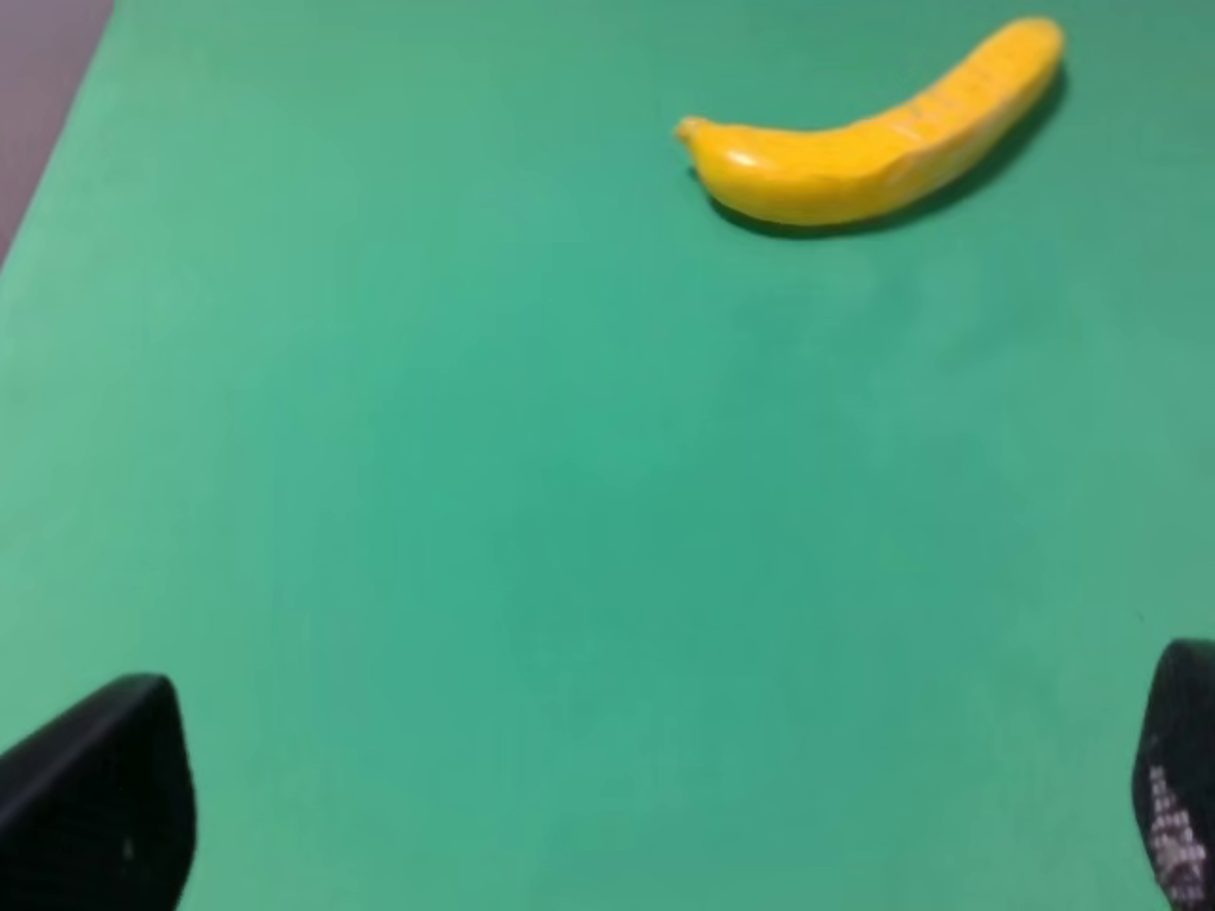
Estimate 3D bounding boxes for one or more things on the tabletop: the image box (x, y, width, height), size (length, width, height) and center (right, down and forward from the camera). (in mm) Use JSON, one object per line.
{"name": "yellow banana", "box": [676, 17, 389, 209], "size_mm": [172, 63, 31], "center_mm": [120, -130, 477]}

